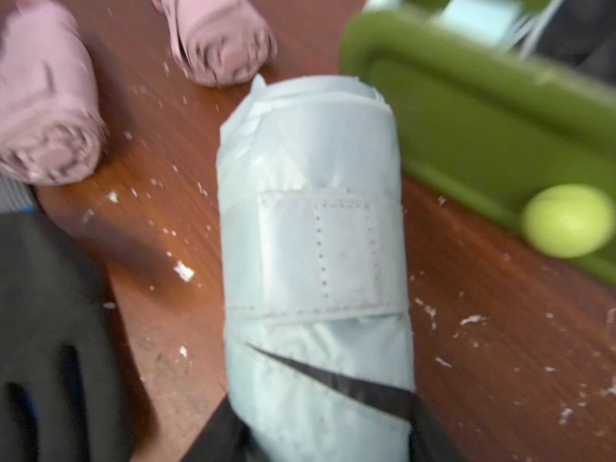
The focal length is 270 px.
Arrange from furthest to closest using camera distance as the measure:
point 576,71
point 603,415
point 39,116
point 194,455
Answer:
point 39,116
point 603,415
point 576,71
point 194,455

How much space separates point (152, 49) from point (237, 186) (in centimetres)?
27.1

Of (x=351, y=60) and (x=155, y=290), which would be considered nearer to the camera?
(x=351, y=60)

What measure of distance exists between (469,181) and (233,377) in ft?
0.412

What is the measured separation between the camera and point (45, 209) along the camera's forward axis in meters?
0.200

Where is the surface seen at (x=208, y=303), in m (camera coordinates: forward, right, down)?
(0.175, -0.064, 0.044)

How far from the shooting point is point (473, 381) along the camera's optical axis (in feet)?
0.528

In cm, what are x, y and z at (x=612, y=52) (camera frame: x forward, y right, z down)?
(8.2, 9.0, -4.9)

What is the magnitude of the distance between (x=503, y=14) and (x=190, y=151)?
0.204m

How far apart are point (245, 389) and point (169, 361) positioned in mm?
123

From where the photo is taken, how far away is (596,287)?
0.182 m

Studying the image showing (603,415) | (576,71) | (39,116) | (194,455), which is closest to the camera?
(194,455)

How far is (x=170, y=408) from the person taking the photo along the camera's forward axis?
15.3 centimetres

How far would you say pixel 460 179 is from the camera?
13.1 centimetres

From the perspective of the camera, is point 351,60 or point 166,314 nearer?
point 351,60

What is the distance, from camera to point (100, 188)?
206 millimetres

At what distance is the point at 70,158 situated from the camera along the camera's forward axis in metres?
0.197

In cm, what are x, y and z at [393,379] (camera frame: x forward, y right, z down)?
(6.8, 2.1, 3.5)

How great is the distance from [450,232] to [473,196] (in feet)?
0.217

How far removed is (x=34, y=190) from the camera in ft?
0.675

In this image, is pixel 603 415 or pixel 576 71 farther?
pixel 603 415

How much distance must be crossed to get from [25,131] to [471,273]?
0.307 m

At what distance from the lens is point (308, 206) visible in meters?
0.071
